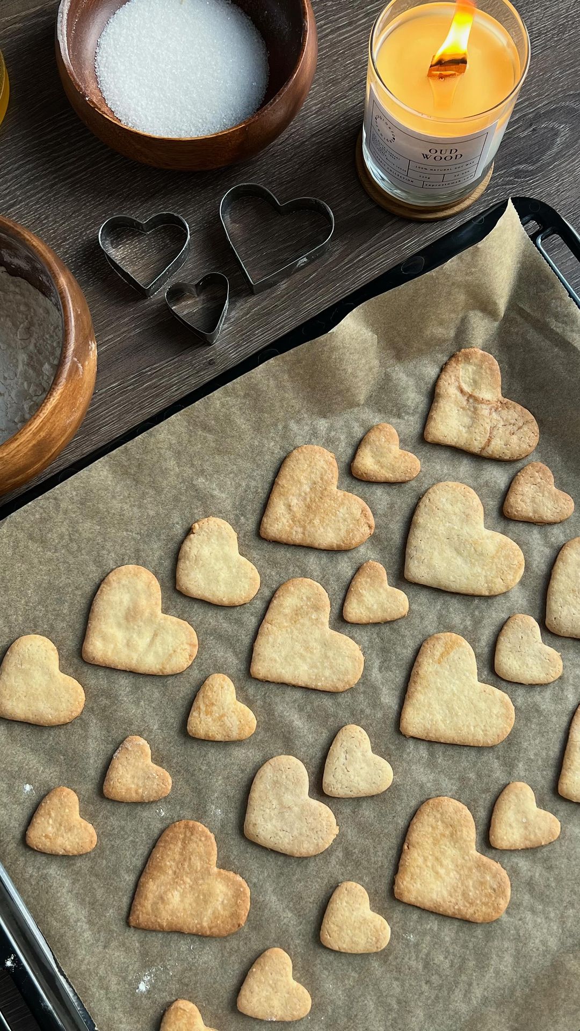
Tell me if the golden brown cookie seen at (x=314, y=504) would slide into a 0.031 meters opening without touching the sides. -> no
From the image, estimate how long the heart-shaped cookie seen at (x=449, y=866) really is. (Unit: metres) -> around 0.071 meters
Roughly how long would you say the candle label is in metres? -> around 0.067 meters
How far back from the lens is the candle label in metres? -> around 0.674 meters
the depth at the golden brown cookie seen at (x=314, y=504) in metres? -> around 0.713 meters
What's the distance to the heart-shaped cookie seen at (x=449, y=866) from the camera position in metres? -> around 0.680 meters
